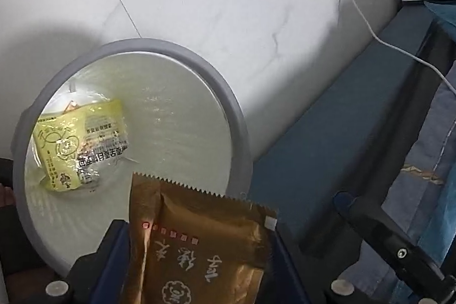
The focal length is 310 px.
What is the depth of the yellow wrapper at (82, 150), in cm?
39.8
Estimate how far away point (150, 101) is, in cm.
35.0
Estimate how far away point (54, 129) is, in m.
0.353
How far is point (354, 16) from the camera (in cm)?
73.8
